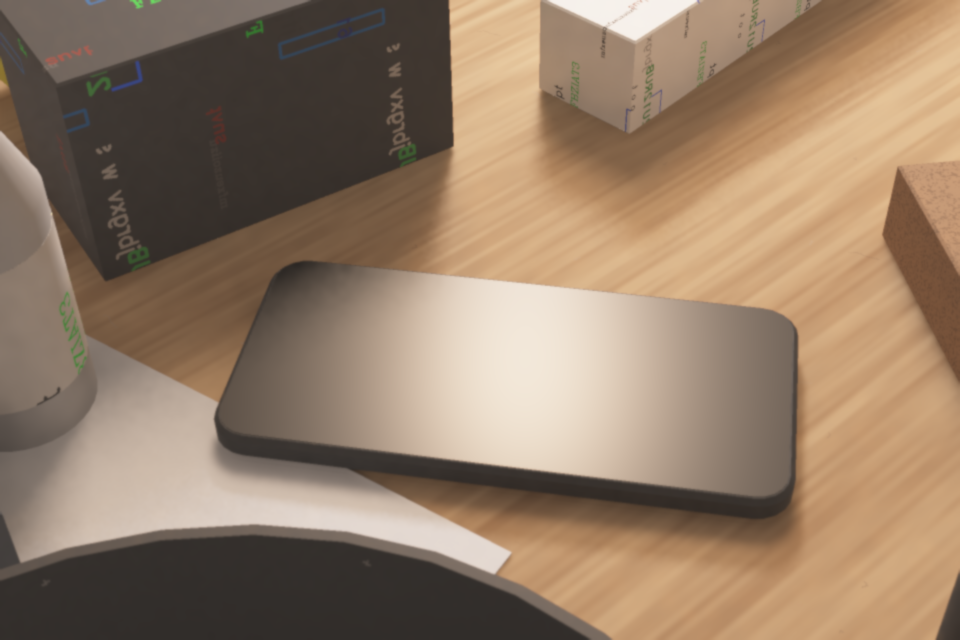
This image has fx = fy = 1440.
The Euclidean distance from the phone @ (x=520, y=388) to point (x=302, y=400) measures 6.1 cm.
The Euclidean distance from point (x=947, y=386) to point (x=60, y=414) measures 25.2 cm.
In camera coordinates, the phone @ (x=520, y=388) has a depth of 40.4 cm.
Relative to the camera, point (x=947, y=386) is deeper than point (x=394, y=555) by 9.8 cm.
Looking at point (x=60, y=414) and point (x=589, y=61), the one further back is point (x=589, y=61).
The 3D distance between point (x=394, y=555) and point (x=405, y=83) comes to 20.3 cm.
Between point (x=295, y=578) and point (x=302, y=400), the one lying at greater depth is point (x=302, y=400).
